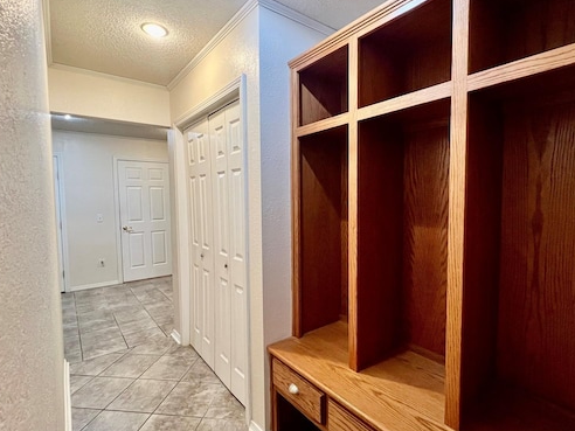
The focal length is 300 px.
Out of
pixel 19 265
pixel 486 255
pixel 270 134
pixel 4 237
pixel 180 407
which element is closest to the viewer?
pixel 4 237

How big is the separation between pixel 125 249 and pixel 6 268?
493cm

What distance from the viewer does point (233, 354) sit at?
2.08 metres

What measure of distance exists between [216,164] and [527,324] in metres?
1.92

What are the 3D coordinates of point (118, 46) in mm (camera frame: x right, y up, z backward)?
(-1154, 1165, -2140)

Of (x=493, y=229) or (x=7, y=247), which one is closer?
(x=7, y=247)

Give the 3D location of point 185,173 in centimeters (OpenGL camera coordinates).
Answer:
(-89, 37, -270)

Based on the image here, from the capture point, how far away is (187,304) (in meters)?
2.79

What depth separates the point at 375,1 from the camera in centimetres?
163

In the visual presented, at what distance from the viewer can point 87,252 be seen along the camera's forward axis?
4510 mm

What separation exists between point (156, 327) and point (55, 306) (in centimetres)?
199

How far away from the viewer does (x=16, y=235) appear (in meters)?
0.47

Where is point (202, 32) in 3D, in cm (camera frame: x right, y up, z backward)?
(-53, 117, -195)

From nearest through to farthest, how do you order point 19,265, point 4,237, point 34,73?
1. point 4,237
2. point 19,265
3. point 34,73

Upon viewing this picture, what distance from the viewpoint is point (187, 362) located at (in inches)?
99.9

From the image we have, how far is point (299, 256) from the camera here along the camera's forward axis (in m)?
1.67

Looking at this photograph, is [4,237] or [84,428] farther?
[84,428]

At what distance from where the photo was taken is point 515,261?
1.10 metres

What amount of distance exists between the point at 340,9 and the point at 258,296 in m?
1.68

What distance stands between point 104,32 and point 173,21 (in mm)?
494

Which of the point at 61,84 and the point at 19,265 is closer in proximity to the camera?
the point at 19,265

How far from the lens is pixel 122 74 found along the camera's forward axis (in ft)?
8.51

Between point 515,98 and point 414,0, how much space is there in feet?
1.61
